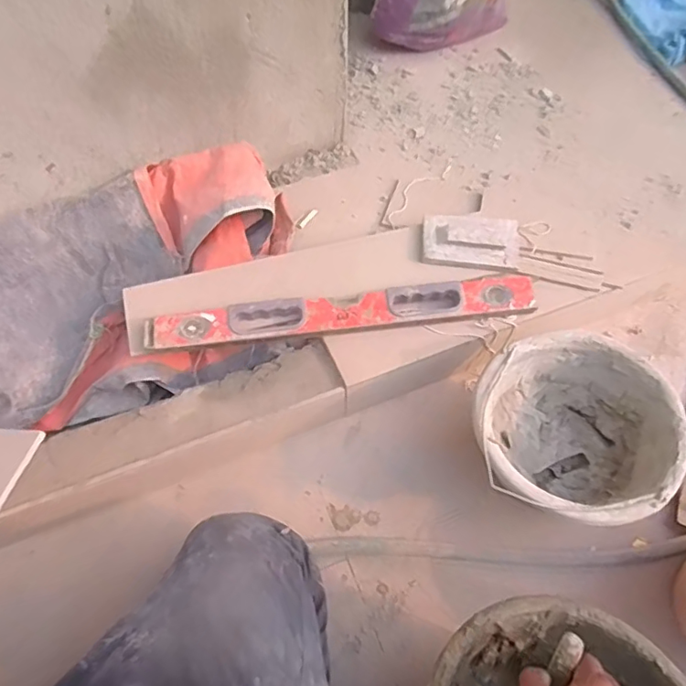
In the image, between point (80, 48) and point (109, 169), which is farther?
point (109, 169)

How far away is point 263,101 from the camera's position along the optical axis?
0.90 metres

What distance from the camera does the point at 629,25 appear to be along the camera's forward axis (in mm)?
1188

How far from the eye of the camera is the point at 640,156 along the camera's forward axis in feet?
3.28

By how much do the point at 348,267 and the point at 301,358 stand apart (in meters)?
0.16

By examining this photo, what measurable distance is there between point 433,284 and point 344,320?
146 mm

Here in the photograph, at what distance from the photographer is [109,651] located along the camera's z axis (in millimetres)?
493

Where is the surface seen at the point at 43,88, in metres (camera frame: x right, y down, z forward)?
(-0.420, -0.357, 0.768)

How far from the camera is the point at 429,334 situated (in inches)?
31.48

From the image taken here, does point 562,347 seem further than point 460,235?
No

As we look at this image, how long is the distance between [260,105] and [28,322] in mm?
516

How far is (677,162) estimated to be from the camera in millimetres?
987

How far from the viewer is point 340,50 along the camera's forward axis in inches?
34.59

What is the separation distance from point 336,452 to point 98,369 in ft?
1.28

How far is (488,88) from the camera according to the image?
1114mm

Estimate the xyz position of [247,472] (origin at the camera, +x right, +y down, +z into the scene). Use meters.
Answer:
(-0.140, 0.190, 0.802)

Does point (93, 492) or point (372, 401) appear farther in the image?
point (372, 401)

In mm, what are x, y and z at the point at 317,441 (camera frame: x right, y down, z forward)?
(-38, 149, 831)

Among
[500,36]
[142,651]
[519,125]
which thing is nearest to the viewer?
[142,651]

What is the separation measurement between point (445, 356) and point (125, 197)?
22.23 inches

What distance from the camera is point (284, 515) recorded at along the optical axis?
769mm

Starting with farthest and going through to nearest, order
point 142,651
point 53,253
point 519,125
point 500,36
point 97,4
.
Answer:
point 500,36 > point 519,125 > point 53,253 > point 97,4 > point 142,651
